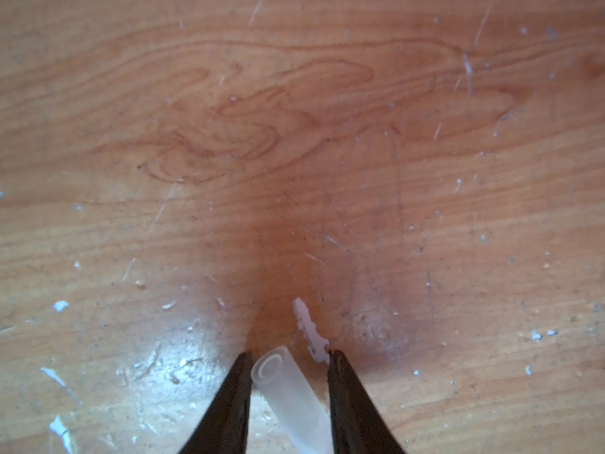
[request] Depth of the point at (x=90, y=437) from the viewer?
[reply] 3.9 in
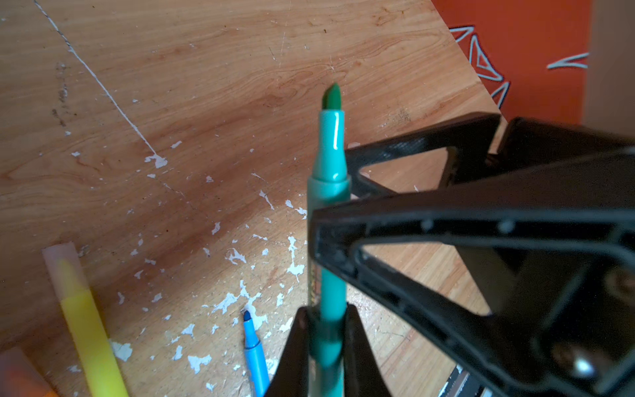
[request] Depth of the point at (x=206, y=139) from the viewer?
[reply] 8.7 in
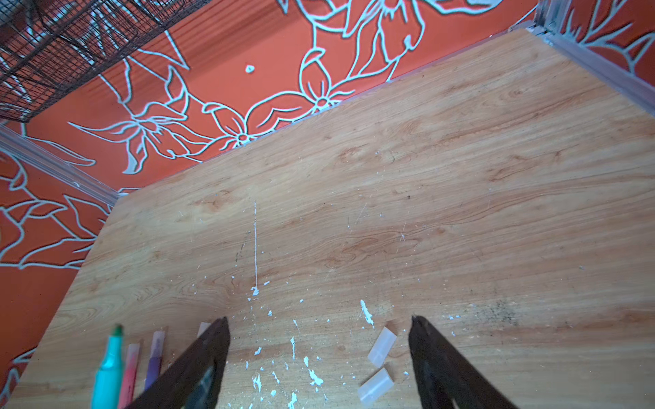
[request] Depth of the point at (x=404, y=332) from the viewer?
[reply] 10.0 in
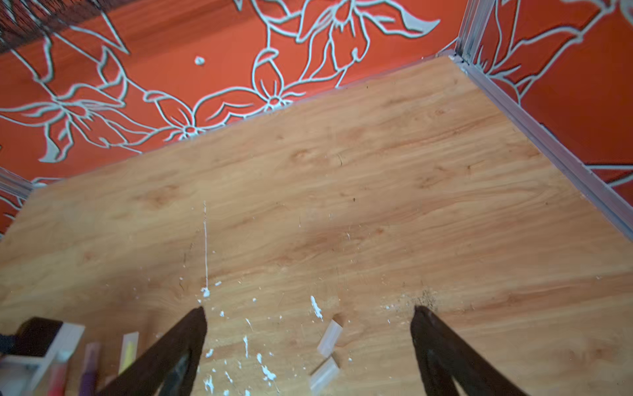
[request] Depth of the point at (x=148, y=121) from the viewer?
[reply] 21.5 in
